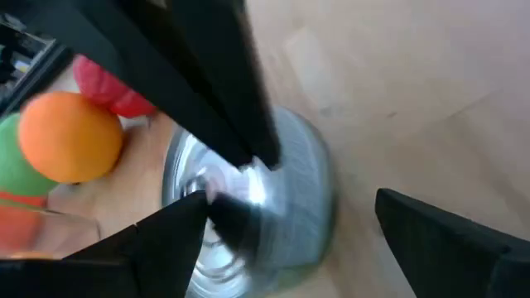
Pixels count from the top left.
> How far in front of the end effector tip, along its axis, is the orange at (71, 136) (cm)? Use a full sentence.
Moving straight along its axis, the tool tip reaches the level of the orange at (71, 136) after 9.5 cm.
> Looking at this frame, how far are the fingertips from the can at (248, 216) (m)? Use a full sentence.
The distance separating the can at (248, 216) from the fingertips is 0.019 m.
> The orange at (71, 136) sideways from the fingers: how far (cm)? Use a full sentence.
With respect to the gripper tips, the lateral displacement of the orange at (71, 136) is 15.8 cm to the left.
